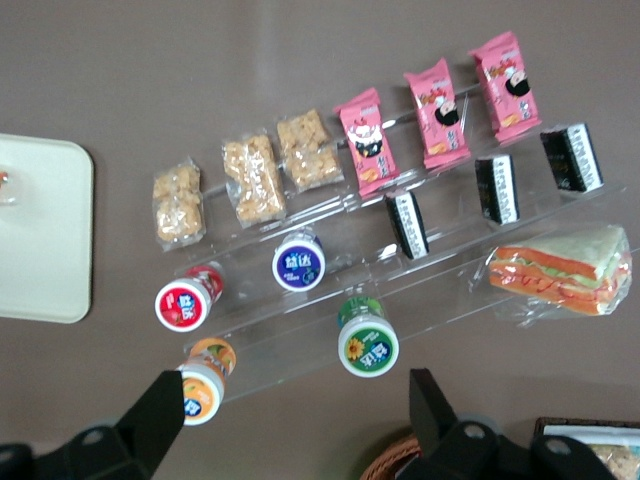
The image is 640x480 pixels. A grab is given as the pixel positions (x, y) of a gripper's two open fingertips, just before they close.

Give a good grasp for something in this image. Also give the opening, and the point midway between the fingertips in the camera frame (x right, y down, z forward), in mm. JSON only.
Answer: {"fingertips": [[148, 210], [210, 198]], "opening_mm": 88, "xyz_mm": [-200, -50, 532]}

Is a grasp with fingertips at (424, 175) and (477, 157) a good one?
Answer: No

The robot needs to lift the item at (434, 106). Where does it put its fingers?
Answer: [[399, 125], [463, 111]]

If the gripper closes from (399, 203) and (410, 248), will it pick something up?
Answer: No

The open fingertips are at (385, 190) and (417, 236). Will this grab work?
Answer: No

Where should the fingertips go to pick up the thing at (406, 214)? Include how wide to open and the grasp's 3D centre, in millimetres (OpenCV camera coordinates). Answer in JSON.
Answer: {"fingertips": [[384, 233], [426, 219]], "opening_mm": 52, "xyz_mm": [95, -16, 451]}

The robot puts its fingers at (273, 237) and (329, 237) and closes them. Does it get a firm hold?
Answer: Yes

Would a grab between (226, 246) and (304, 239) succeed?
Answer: No

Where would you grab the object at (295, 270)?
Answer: [[267, 251], [332, 268]]

